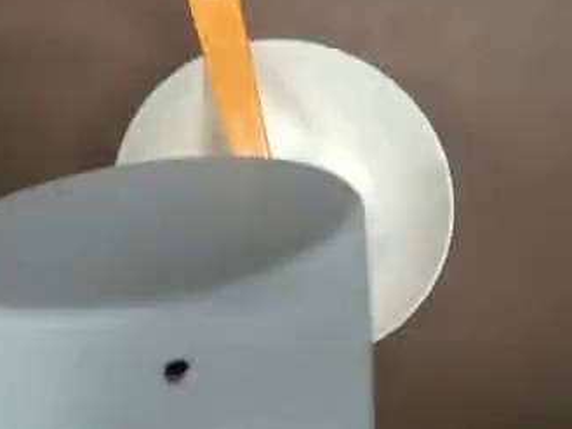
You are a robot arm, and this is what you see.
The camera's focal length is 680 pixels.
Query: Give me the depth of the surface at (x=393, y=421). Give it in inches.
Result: 10.1
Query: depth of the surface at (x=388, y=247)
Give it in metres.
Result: 0.239
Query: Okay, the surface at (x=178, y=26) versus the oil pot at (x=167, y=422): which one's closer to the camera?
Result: oil pot at (x=167, y=422)
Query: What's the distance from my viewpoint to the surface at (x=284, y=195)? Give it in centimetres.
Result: 9.1
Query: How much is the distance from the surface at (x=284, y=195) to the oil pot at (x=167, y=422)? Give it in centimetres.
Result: 3.6
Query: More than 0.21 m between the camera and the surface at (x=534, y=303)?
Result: Yes
